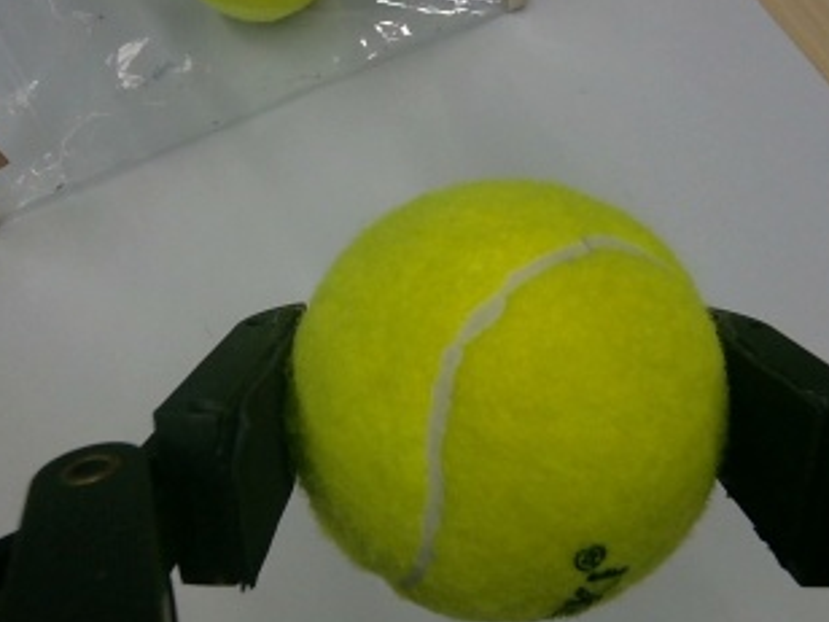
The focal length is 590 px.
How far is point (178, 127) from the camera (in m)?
0.24
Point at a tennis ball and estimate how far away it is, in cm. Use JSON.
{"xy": [507, 418], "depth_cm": 5.4}
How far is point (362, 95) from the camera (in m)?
0.25
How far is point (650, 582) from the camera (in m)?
0.21
